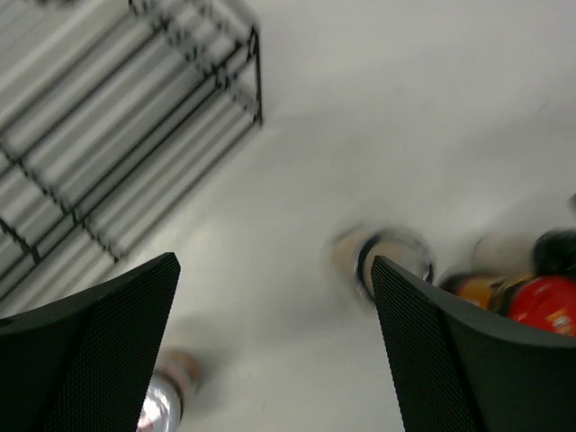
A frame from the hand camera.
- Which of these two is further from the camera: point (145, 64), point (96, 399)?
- Point (145, 64)
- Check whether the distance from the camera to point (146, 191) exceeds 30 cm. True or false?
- True
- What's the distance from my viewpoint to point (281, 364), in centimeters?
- 36.1 cm
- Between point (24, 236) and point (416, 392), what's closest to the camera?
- Point (416, 392)
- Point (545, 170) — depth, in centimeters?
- 39.3 cm
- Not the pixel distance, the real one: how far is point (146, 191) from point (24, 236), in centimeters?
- 13.0 cm
